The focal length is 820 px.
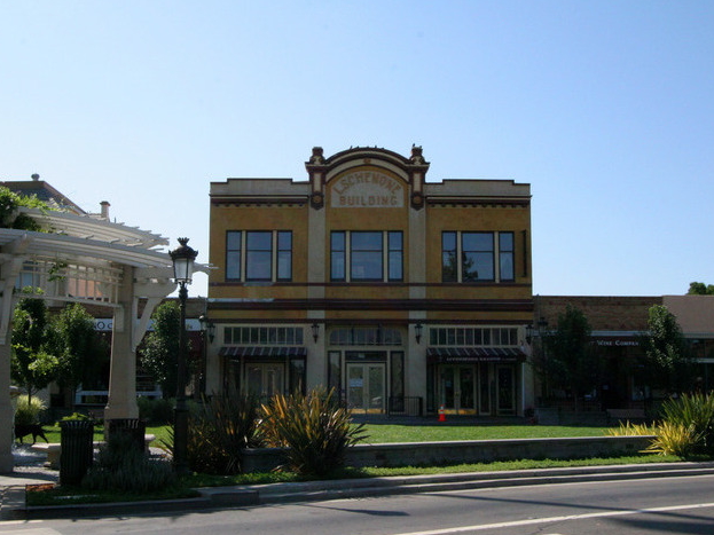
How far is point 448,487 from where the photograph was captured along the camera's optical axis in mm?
14384

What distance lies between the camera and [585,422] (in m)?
32.5

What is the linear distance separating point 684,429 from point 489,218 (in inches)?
770

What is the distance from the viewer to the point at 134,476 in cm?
1287

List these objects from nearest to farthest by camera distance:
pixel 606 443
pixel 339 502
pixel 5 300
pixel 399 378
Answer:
pixel 339 502, pixel 5 300, pixel 606 443, pixel 399 378

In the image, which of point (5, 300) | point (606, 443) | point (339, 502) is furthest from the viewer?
point (606, 443)

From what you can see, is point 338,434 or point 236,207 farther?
point 236,207

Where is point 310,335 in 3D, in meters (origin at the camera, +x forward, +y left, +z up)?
(36.74, 2.12, -3.05)

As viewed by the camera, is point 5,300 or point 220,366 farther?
point 220,366

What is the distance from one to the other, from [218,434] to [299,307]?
70.1ft

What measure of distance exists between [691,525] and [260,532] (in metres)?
5.44

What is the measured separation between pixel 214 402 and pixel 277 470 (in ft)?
6.13

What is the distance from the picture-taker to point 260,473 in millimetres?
15037

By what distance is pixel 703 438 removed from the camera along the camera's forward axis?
61.6 ft

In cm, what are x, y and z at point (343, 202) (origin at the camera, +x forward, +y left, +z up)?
(3756, 64, 300)

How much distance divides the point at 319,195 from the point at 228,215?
428 centimetres

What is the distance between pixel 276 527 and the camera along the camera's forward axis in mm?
10332

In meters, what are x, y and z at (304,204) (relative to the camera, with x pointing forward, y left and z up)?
(37.59, 2.43, 2.90)

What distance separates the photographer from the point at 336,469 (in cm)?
1508

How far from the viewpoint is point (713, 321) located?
4005cm

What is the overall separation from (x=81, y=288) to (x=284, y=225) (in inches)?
497

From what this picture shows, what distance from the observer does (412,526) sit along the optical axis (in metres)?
10.4

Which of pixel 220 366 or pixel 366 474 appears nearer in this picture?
pixel 366 474
